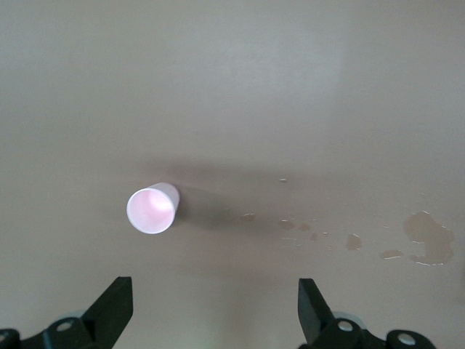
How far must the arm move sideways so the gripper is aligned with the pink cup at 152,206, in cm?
Approximately 14.2 cm left.

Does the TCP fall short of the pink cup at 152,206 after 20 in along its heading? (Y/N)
N

